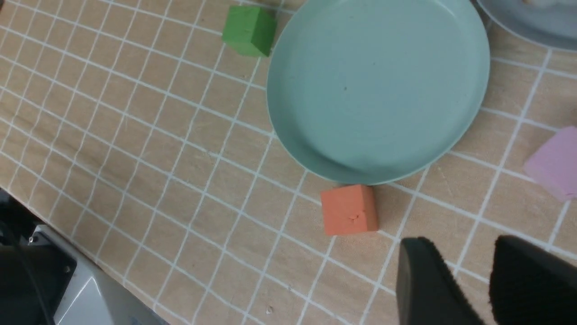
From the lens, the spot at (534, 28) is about thirty-one centimetres away.
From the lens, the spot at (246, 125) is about forty-one centimetres away.
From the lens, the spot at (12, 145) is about fifty-six centimetres away.
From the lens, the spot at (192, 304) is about forty centimetres away.
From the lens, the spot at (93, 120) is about fifty centimetres away.
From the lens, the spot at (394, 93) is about thirty-five centimetres away.
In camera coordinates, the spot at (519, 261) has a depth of ten centimetres.
